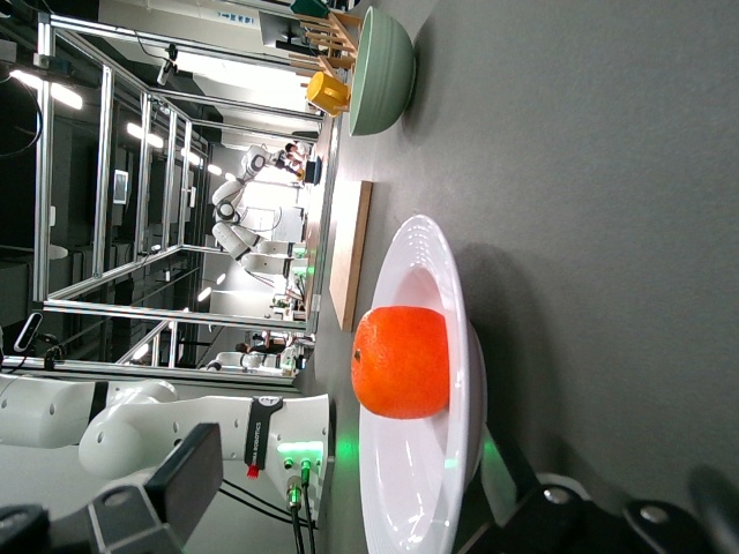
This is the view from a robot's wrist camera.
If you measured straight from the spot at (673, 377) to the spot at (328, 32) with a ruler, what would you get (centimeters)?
116.3 cm
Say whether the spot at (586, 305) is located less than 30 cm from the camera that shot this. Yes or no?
yes
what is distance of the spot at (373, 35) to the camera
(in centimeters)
42.8 cm
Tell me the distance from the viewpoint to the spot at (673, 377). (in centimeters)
11.9 cm
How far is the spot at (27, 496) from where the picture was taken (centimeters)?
80.7 cm
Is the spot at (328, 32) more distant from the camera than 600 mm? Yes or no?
yes
